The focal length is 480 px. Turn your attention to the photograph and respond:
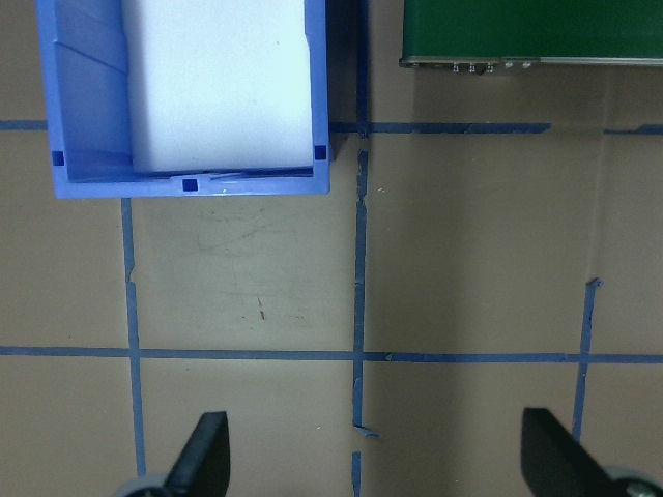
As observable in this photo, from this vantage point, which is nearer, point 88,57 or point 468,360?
point 88,57

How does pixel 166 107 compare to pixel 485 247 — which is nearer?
pixel 166 107

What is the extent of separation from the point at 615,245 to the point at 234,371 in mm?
420

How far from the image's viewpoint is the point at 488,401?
0.520 m

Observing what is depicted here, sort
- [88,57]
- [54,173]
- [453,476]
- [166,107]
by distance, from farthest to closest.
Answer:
[453,476], [166,107], [88,57], [54,173]

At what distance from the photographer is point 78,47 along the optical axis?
362 millimetres

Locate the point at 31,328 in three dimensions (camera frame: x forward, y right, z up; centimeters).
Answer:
(52.1, -33.1, -8.7)

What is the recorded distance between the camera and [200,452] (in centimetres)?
11.7

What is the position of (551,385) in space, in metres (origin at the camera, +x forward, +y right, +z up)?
(0.515, 0.232, -0.147)

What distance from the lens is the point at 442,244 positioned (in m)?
0.493

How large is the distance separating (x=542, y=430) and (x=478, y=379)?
0.413 metres

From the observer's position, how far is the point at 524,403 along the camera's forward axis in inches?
20.45

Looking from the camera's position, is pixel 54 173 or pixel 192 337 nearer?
pixel 54 173

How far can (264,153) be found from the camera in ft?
1.484

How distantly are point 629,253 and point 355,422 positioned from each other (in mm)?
338

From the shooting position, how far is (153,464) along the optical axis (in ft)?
1.787

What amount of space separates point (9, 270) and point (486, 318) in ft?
1.669

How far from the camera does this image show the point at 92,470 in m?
0.548

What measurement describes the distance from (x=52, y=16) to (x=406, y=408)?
0.476 m

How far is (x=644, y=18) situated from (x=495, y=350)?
33.1 centimetres

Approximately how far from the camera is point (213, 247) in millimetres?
500

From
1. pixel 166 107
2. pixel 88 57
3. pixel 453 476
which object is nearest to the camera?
pixel 88 57

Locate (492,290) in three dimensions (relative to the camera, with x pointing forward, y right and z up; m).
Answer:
(0.499, 0.163, -0.043)
